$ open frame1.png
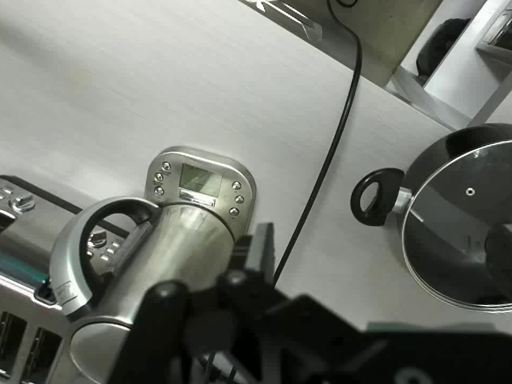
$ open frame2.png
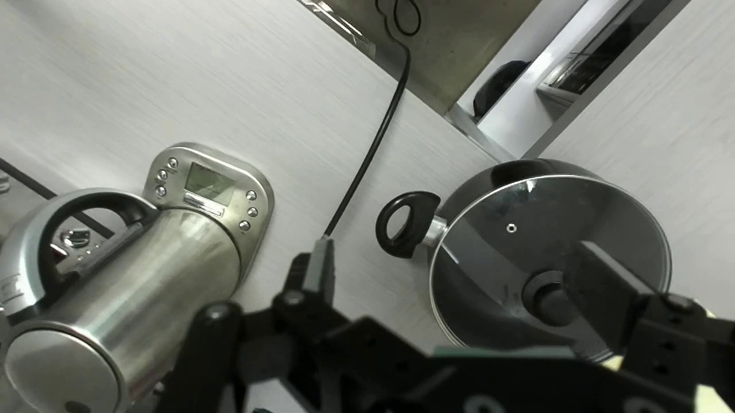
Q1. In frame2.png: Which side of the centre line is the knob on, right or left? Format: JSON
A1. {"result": "left"}

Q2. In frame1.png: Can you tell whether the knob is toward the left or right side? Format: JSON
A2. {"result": "left"}

